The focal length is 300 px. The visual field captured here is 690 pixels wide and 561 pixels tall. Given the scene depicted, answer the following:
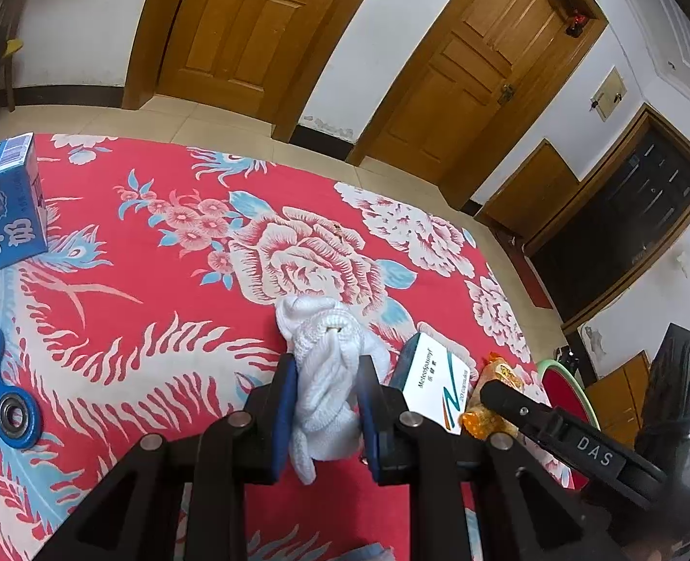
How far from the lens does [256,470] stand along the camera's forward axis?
5.9 centimetres

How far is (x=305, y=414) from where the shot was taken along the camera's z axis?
0.097m

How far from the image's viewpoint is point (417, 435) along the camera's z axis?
0.068m

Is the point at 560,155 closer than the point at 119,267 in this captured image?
No

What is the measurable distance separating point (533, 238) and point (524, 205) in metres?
0.427

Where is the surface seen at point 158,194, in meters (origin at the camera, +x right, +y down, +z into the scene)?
(-0.133, -0.062, 0.177)

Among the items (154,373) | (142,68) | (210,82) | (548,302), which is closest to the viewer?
(154,373)

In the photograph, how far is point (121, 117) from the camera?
100.9 centimetres

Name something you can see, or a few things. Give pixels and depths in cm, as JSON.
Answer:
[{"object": "crumpled white cloth wad", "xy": [328, 378], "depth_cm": 10.2}, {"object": "white medicine box", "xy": [435, 383], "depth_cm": 16.6}, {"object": "red floral cloth", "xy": [139, 266], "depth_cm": 14.0}, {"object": "orange snack packet", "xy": [485, 424], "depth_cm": 15.4}]

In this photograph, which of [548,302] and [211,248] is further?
[548,302]

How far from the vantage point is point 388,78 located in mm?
1273

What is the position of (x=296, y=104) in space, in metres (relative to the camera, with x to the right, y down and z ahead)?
(-0.237, -0.905, 1.327)

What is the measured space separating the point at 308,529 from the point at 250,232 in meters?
0.183

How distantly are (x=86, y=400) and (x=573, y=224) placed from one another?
3.001 metres

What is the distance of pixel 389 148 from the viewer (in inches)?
73.35

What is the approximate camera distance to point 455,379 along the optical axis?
0.175 metres

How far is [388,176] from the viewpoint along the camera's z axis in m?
1.836

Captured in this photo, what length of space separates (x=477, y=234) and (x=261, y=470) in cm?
219.3
